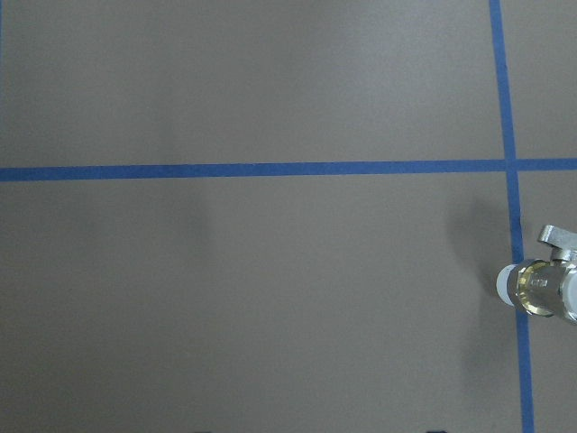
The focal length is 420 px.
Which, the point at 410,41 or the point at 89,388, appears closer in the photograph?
the point at 89,388

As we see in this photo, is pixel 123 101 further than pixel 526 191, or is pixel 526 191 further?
pixel 526 191

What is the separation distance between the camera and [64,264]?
0.308 metres

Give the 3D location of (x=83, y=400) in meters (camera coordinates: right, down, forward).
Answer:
(-0.149, 0.132, 0.302)

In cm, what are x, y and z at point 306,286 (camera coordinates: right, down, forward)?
(1.4, 5.2, 32.2)

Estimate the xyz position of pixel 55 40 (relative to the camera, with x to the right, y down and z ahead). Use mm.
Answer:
(-178, -136, 318)

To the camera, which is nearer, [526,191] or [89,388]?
[89,388]

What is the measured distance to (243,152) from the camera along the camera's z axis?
325 millimetres

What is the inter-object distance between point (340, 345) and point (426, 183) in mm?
145

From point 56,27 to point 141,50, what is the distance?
0.067m

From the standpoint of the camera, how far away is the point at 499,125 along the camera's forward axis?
344mm

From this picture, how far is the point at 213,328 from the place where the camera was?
314 millimetres

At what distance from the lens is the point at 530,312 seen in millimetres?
303

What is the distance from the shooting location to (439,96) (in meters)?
0.342

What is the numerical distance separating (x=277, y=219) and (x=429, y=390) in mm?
178

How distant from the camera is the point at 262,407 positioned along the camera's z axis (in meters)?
0.313

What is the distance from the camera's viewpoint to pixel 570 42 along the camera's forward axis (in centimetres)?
35.5

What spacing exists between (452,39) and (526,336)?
250mm

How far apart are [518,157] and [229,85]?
243mm

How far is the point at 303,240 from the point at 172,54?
17.6cm

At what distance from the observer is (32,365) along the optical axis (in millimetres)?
301
